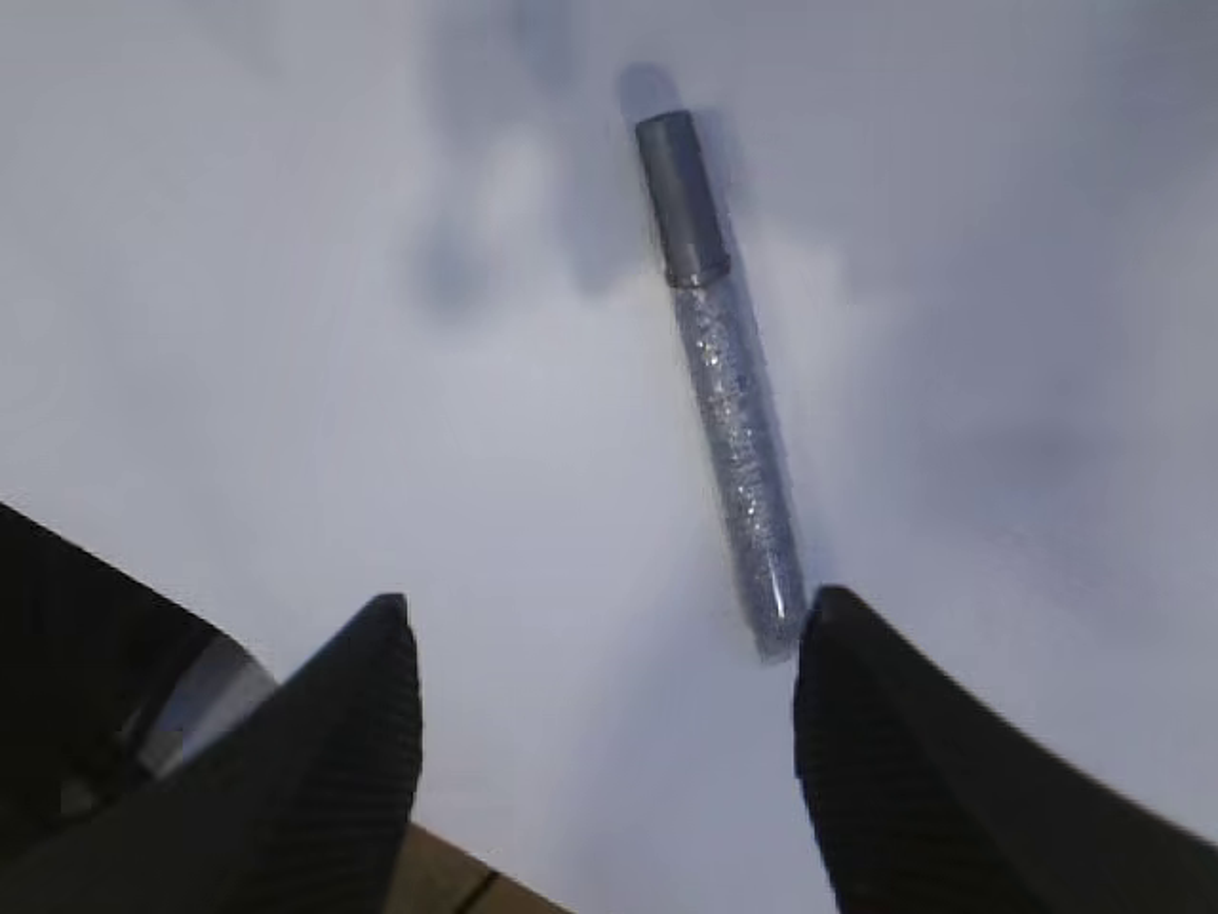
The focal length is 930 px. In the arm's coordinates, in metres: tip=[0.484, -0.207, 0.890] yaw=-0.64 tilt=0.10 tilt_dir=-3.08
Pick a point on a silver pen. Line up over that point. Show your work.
Silver pen: pixel (724, 364)
Spot straight below the gripper: (629, 331)
Gap right in the image ≈ 0.020 m
Gap up in the image ≈ -0.002 m
Image right, in the arm's axes = (cos(yaw), sin(yaw)) = (cos(-0.64), sin(-0.64)) = (0.802, -0.597)
Image up, in the arm's axes = (-sin(yaw), cos(yaw)) = (0.597, 0.802)
Move = gap right × image right + gap up × image up = 0.020 × (0.802, -0.597) + (-0.002) × (0.597, 0.802) = (0.015, -0.014) m
New position = tip + move = (0.484, -0.207) + (0.015, -0.014) = (0.499, -0.221) m
Length of the move = √(0.015² + (-0.014)²) = 0.021 m
Lined up already (within 0.02 m)? 0.021 ≥ 0.02, so no
